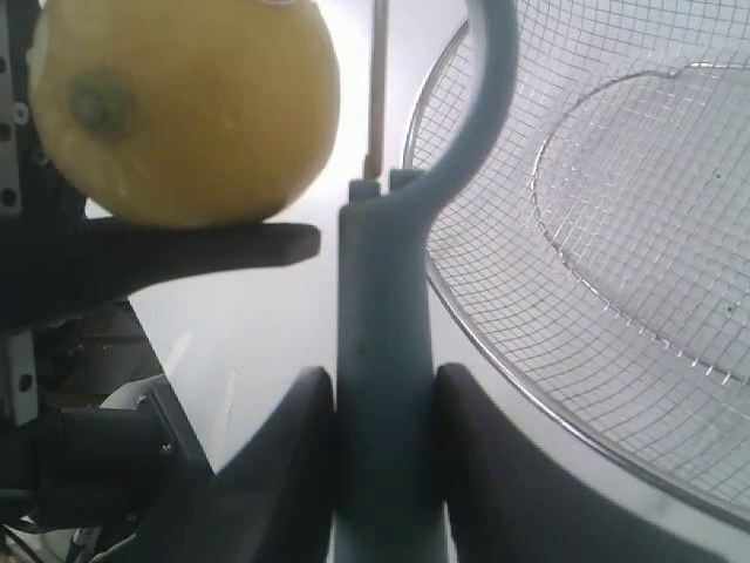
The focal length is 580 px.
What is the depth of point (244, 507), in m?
0.07
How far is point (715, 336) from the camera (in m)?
0.25
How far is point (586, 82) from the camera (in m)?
0.32
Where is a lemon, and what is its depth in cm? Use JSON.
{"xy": [188, 107], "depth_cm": 9.5}
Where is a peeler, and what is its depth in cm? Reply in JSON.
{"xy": [382, 352], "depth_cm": 10.3}
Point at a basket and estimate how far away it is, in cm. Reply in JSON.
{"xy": [611, 235], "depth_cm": 29.1}
